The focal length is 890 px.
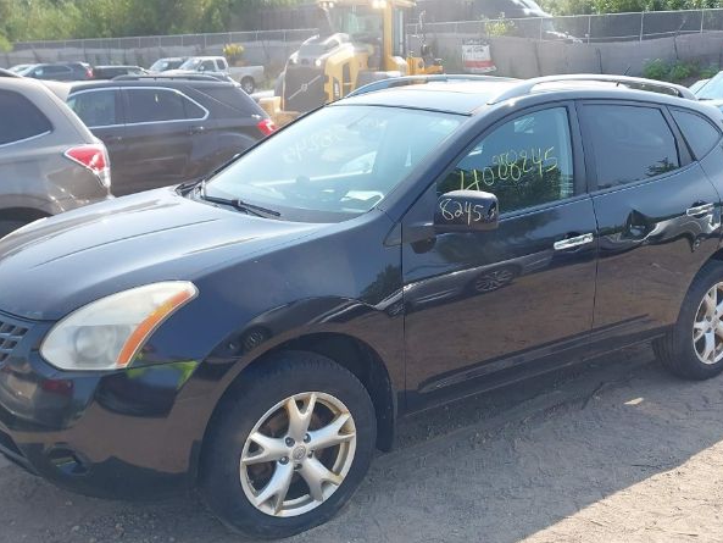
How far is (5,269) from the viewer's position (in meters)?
3.75

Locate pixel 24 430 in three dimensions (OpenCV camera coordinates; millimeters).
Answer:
(-1200, 567, 3191)

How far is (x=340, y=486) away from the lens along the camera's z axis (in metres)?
3.67

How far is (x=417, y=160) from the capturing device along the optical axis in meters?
4.04

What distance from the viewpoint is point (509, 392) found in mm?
4964

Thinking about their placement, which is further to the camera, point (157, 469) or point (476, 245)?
point (476, 245)

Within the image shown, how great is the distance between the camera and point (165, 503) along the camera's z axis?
388cm

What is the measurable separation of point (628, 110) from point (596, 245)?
0.90 metres

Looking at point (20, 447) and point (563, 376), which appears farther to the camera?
point (563, 376)

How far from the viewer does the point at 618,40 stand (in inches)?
1203

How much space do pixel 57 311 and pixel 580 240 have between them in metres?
2.49

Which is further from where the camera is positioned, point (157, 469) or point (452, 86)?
point (452, 86)

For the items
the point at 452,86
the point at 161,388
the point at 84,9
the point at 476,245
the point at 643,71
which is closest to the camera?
the point at 161,388

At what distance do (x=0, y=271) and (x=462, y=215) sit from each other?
1940 mm

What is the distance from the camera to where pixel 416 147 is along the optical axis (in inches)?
164

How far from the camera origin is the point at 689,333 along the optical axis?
201 inches

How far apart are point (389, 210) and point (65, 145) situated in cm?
383

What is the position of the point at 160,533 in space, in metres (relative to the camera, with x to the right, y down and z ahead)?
(-0.82, 1.07, 3.62)

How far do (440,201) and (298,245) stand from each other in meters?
0.66

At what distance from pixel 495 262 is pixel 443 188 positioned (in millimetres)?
427

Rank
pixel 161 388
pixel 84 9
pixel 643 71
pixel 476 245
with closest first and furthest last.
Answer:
pixel 161 388, pixel 476 245, pixel 643 71, pixel 84 9

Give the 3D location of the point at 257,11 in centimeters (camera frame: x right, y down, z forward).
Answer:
(-623, -1565, 5442)

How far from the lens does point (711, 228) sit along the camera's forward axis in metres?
5.03
